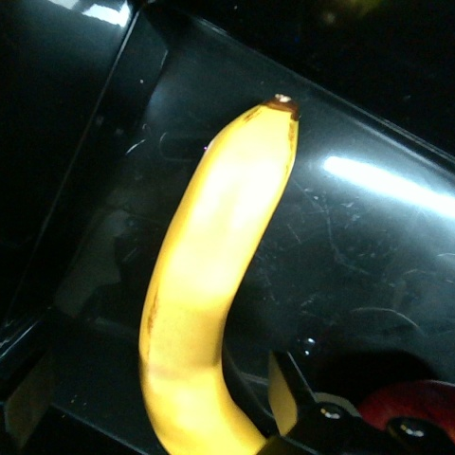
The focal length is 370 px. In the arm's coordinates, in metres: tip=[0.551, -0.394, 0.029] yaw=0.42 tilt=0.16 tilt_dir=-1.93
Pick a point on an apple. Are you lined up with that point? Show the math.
Apple: pixel (427, 410)
Spot straight below the gripper: (161, 370)
Offset right in the picture: about 0.111 m
Offset up in the picture: about -0.010 m
Picture right, in the arm's axes = (cos(yaw), sin(yaw)) = (cos(0.42), sin(0.42)) = (0.913, 0.408)
Picture up, in the arm's axes = (-sin(yaw), cos(yaw)) = (-0.408, 0.913)
Move = offset right * picture right + offset up * picture up = 0.111 * (0.913, 0.408) + (-0.010) * (-0.408, 0.913) = (0.105, 0.036) m
Target = tip + move = (0.551, -0.394) + (0.105, 0.036) = (0.656, -0.358) m
Length of the move = sqrt(0.105^2 + 0.036^2) = 0.111 m
Lined up (within 0.02 m)? 0.111 >= 0.02, so no
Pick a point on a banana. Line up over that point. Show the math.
Banana: pixel (209, 285)
Spot straight below the gripper: (161, 370)
Offset right in the picture: about 0.022 m
Offset up in the picture: about 0.044 m
Picture right, in the arm's axes = (cos(yaw), sin(yaw)) = (cos(0.42), sin(0.42)) = (0.913, 0.408)
Picture up, in the arm's axes = (-sin(yaw), cos(yaw)) = (-0.408, 0.913)
Move = offset right * picture right + offset up * picture up = 0.022 * (0.913, 0.408) + 0.044 * (-0.408, 0.913) = (0.002, 0.049) m
Target = tip + move = (0.551, -0.394) + (0.002, 0.049) = (0.553, -0.345) m
Length of the move = sqrt(0.002^2 + 0.049^2) = 0.049 m
Lined up already (within 0.02 m)? 0.049 >= 0.02, so no
